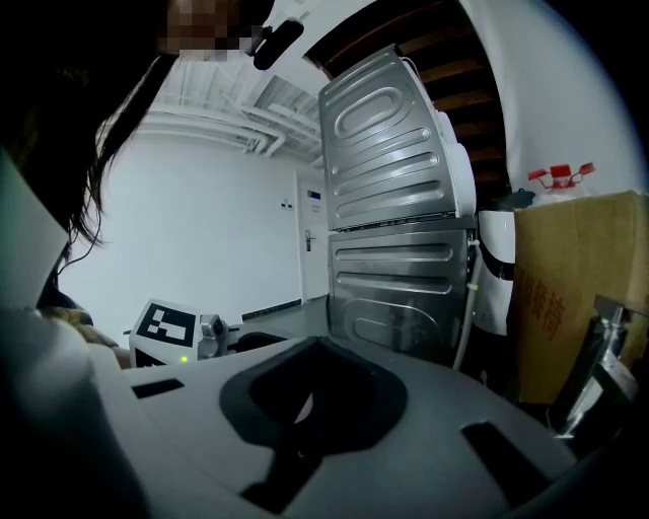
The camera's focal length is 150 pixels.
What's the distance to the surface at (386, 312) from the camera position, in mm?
The surface at (386, 312) sits about 478 mm away.
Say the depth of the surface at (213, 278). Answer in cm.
About 146.7 cm from the camera.
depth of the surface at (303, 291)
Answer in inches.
Approximately 88.1 in.
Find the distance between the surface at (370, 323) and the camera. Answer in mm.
That's 523 mm.
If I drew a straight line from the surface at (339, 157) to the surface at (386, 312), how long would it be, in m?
Approximately 0.613 m.
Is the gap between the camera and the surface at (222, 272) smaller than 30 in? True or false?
False.
